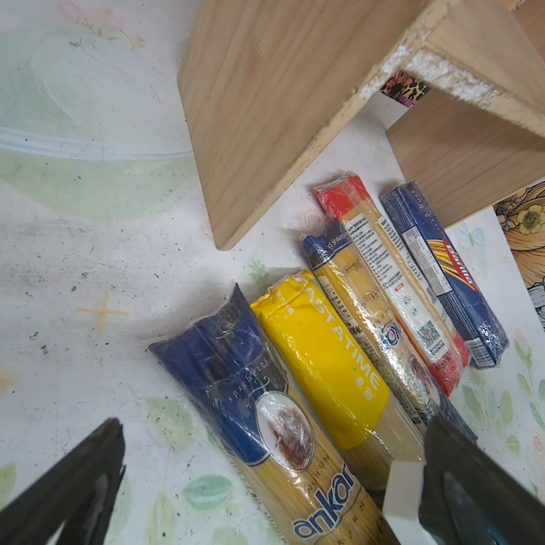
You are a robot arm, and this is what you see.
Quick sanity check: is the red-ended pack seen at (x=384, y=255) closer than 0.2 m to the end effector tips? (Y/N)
N

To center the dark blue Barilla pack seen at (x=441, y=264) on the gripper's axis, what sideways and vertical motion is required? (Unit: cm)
right 23.7 and down 10.9

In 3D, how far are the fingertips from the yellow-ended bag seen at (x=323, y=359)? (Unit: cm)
18.9

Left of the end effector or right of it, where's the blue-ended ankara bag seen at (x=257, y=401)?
left

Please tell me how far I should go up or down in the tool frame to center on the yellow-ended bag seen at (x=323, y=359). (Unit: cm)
down 10.9

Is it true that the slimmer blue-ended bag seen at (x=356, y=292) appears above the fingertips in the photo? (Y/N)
Y

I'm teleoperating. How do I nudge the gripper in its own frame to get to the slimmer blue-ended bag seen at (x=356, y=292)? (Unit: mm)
right 87, down 84 and forward 214

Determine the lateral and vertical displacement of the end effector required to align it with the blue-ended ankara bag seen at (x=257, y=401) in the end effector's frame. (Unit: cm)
left 1.3 and down 10.3

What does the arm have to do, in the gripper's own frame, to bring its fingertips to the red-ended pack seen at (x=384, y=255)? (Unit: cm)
right 13.6, down 7.4 and forward 28.0

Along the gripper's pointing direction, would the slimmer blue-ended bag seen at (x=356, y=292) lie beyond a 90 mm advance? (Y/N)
Y

